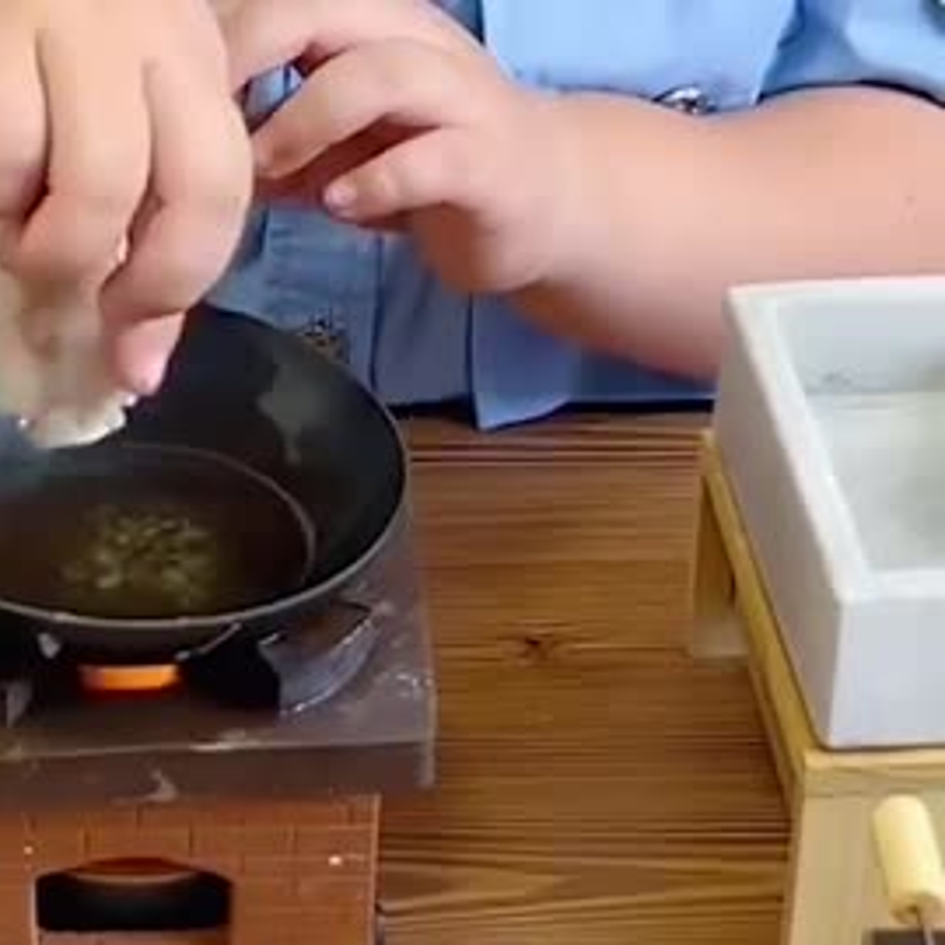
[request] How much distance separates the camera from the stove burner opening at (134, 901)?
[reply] 0.983 metres
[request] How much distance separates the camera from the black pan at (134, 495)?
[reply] 1.014 metres
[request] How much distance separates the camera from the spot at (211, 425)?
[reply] 1.038 metres
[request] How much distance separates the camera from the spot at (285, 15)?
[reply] 1.079 metres
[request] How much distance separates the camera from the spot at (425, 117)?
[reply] 1.098 metres
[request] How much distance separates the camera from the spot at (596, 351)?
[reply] 1.231 metres
